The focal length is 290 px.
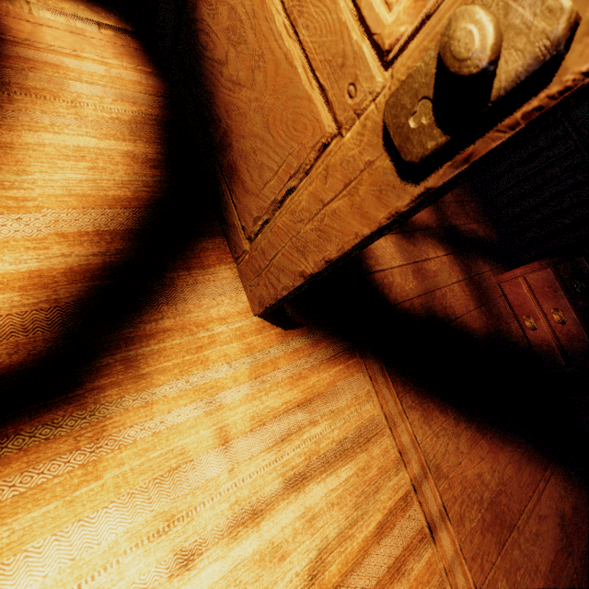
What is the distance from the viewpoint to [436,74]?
0.51 m

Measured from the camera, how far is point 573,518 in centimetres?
207

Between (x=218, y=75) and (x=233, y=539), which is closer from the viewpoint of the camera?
(x=233, y=539)

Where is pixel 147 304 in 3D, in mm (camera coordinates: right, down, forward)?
(-551, 36, 1105)

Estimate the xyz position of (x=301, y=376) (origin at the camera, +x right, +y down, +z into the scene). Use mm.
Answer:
(31, 368, 1315)

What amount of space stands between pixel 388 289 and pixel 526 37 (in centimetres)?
156

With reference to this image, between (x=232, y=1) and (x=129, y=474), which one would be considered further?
(x=232, y=1)

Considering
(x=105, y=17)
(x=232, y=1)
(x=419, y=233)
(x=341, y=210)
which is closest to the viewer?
(x=341, y=210)

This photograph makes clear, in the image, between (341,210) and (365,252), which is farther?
(365,252)

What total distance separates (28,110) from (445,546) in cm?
261

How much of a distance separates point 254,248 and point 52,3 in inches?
57.7

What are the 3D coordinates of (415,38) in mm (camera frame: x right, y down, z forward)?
(232, -490, 563)

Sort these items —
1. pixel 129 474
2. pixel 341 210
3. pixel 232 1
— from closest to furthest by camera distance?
1. pixel 341 210
2. pixel 129 474
3. pixel 232 1

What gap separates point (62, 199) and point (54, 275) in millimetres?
308

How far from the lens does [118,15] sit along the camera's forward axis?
149 centimetres

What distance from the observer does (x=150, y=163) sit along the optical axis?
1.32 m

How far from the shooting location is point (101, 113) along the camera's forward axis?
50.5 inches

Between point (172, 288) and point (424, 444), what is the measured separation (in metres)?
1.53

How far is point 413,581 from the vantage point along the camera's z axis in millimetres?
1260

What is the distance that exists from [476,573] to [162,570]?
157cm

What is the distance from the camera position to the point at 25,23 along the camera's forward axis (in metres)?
1.28

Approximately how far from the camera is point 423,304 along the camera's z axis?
204cm

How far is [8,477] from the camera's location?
781mm
